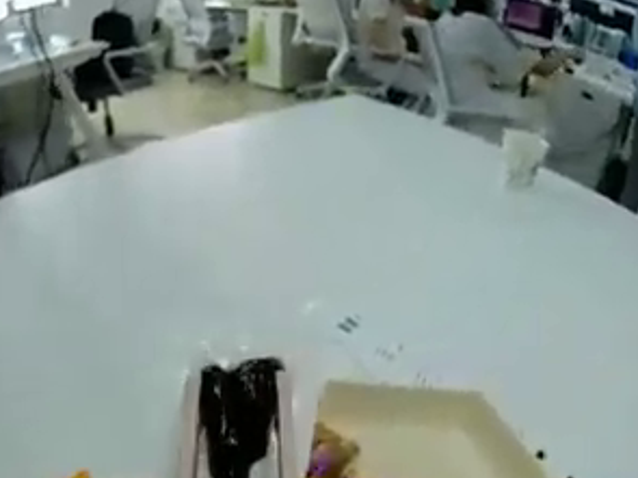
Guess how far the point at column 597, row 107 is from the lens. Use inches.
78.3
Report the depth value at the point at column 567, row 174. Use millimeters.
2209
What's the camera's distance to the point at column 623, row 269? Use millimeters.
521
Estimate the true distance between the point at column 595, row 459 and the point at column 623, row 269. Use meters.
0.331
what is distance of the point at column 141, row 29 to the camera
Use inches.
84.7
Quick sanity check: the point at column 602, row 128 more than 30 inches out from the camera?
yes
